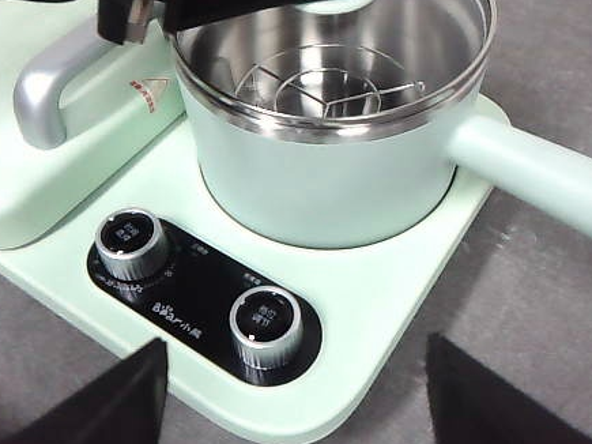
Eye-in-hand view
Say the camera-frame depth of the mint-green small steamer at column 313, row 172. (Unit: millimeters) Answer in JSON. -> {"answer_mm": 276}
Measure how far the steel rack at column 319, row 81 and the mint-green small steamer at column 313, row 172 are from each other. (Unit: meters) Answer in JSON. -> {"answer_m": 0.106}
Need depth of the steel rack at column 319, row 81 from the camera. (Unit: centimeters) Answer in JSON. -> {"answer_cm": 36.2}
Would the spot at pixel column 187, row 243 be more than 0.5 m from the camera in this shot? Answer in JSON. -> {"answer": false}
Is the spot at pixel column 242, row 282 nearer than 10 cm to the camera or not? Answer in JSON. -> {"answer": false}
